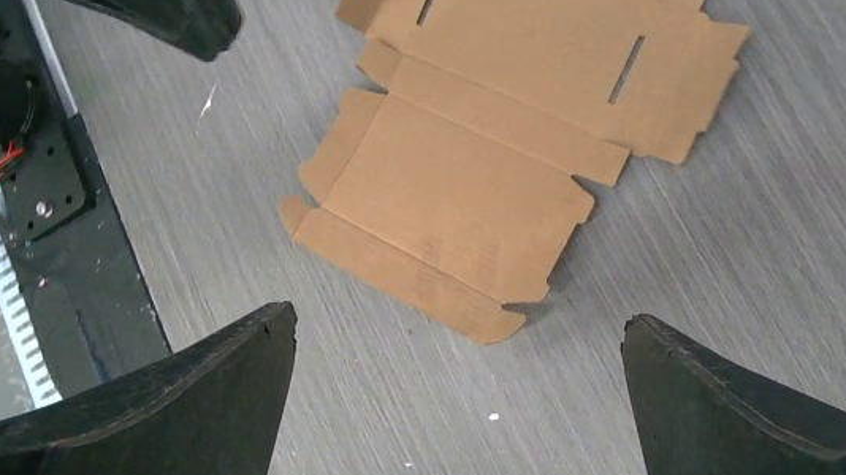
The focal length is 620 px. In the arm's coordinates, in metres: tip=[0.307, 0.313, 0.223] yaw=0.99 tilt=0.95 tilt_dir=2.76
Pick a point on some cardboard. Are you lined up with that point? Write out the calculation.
Cardboard: at (541, 48)
Going straight down, the gripper lands at: (561, 296)
Offset right in the picture ≈ -0.012 m
Offset up in the picture ≈ 0.140 m
Picture right, in the arm's axes = (cos(yaw), sin(yaw)) = (cos(0.99), sin(0.99)) = (0.549, 0.836)
Picture up, in the arm's axes = (-sin(yaw), cos(yaw)) = (-0.836, 0.549)
Move = offset right * picture right + offset up * picture up = -0.012 * (0.549, 0.836) + 0.140 * (-0.836, 0.549) = (-0.124, 0.067) m
New position = tip + move = (0.307, 0.313) + (-0.124, 0.067) = (0.183, 0.380) m
Length of the move = sqrt((-0.124)^2 + 0.067^2) = 0.141 m
Lined up (within 0.02 m)? 0.141 >= 0.02, so no
